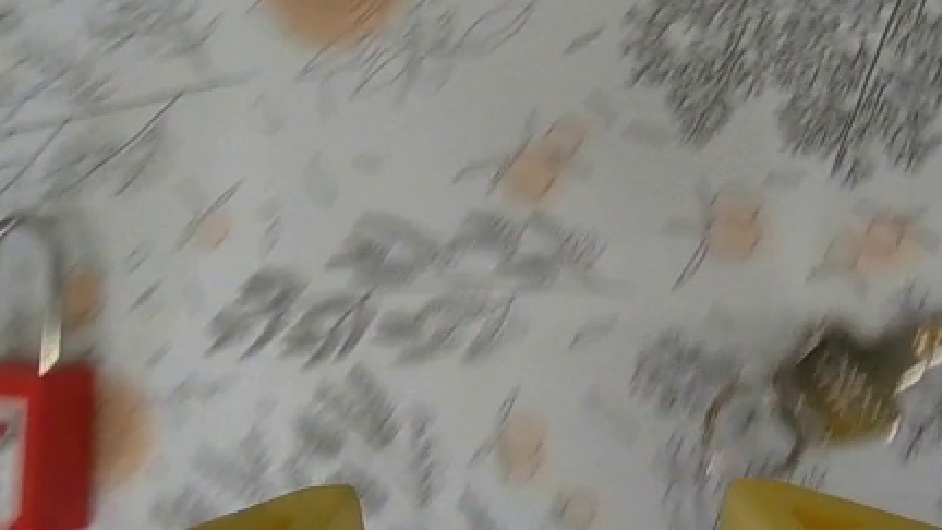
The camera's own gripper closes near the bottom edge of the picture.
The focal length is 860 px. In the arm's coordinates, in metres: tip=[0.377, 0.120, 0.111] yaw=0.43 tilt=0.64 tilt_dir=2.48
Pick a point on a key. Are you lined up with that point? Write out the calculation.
Key: at (842, 384)
Going straight down, the gripper lands at: (683, 411)
Offset right in the picture: about 0.032 m
Offset up in the picture: about 0.006 m
Picture right, in the arm's axes = (cos(yaw), sin(yaw)) = (cos(0.43), sin(0.43)) = (0.909, 0.417)
Picture up, in the arm's axes = (-sin(yaw), cos(yaw)) = (-0.417, 0.909)
Move = offset right * picture right + offset up * picture up = 0.032 * (0.909, 0.417) + 0.006 * (-0.417, 0.909) = (0.027, 0.019) m
New position = tip + move = (0.377, 0.120) + (0.027, 0.019) = (0.404, 0.139) m
Distance to move = sqrt(0.027^2 + 0.019^2) = 0.033 m
Lined up (within 0.02 m)? 0.033 >= 0.02, so no
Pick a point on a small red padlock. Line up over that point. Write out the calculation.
Small red padlock: at (9, 461)
Going straight down, the gripper lands at: (683, 411)
Offset right in the picture: about -0.169 m
Offset up in the picture: about -0.015 m
Picture right, in the arm's axes = (cos(yaw), sin(yaw)) = (cos(0.43), sin(0.43)) = (0.909, 0.417)
Picture up, in the arm's axes = (-sin(yaw), cos(yaw)) = (-0.417, 0.909)
Move = offset right * picture right + offset up * picture up = -0.169 * (0.909, 0.417) + (-0.015) * (-0.417, 0.909) = (-0.147, -0.084) m
New position = tip + move = (0.377, 0.120) + (-0.147, -0.084) = (0.230, 0.036) m
Distance to move = sqrt((-0.147)^2 + (-0.084)^2) = 0.169 m
Lined up before the move (within 0.02 m)? 0.169 >= 0.02, so no
